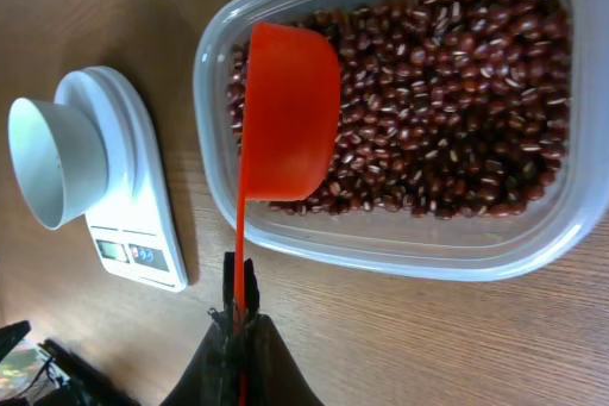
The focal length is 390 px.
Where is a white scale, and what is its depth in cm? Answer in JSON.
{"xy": [129, 220], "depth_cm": 38.4}
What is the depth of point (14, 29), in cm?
54.3
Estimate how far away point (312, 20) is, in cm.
16.6
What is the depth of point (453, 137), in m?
0.163
